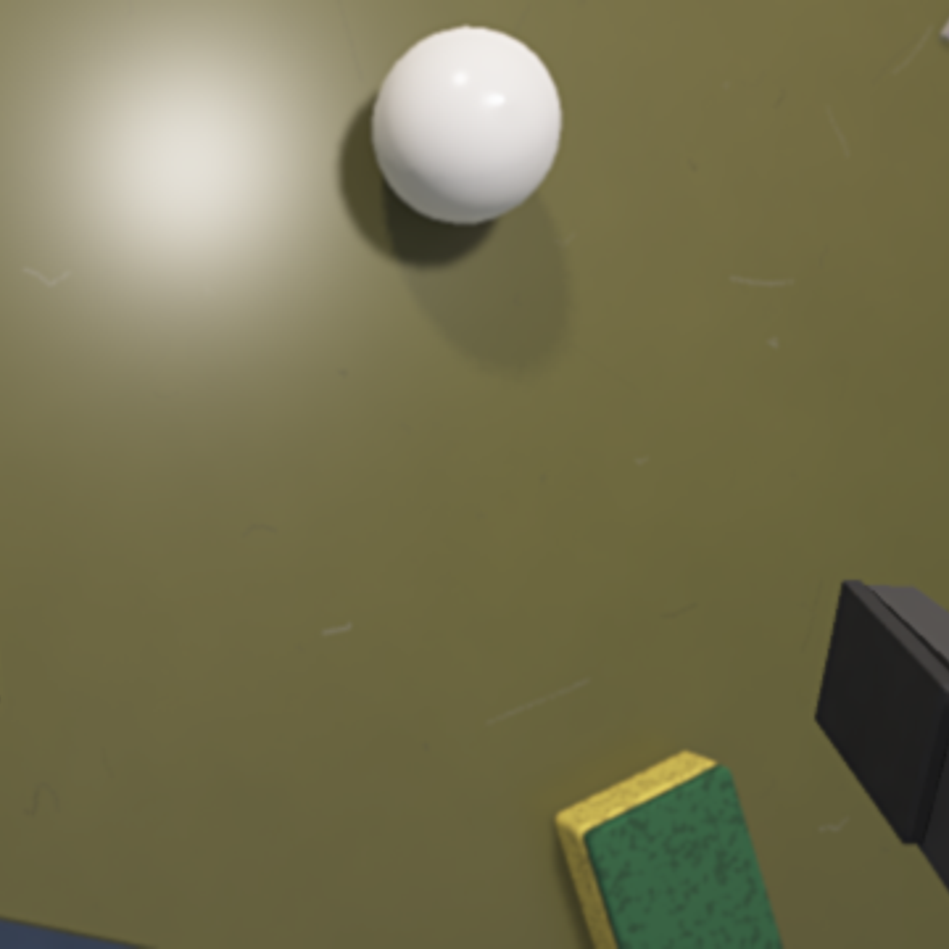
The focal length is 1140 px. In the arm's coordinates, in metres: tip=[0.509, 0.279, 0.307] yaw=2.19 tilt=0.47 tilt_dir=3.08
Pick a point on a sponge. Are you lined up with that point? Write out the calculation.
Sponge: at (668, 863)
Spot straight below the gripper: (121, 530)
Offset right in the picture ~ 0.179 m
Offset up in the picture ~ -0.108 m
Picture right, in the arm's axes = (cos(yaw), sin(yaw)) = (cos(2.19), sin(2.19)) = (-0.580, 0.814)
Picture up, in the arm's axes = (-sin(yaw), cos(yaw)) = (-0.814, -0.580)
Move = offset right * picture right + offset up * picture up = 0.179 * (-0.580, 0.814) + (-0.108) * (-0.814, -0.580) = (-0.016, 0.208) m
Target = tip + move = (0.509, 0.279) + (-0.016, 0.208) = (0.493, 0.487) m
Distance to move = sqrt((-0.016)**2 + 0.208**2) = 0.209 m
Lined up (within 0.02 m)? 0.209 >= 0.02, so no
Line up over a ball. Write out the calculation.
Ball: at (465, 125)
Spot straight below the gripper: (121, 530)
Offset right in the picture ~ 0.086 m
Offset up in the picture ~ 0.118 m
Picture right, in the arm's axes = (cos(yaw), sin(yaw)) = (cos(2.19), sin(2.19)) = (-0.580, 0.814)
Picture up, in the arm's axes = (-sin(yaw), cos(yaw)) = (-0.814, -0.580)
Move = offset right * picture right + offset up * picture up = 0.086 * (-0.580, 0.814) + 0.118 * (-0.814, -0.580) = (-0.146, 0.002) m
Target = tip + move = (0.509, 0.279) + (-0.146, 0.002) = (0.363, 0.281) m
Distance to move = sqrt((-0.146)**2 + 0.002**2) = 0.146 m
Lined up before the move (within 0.02 m)? 0.146 >= 0.02, so no
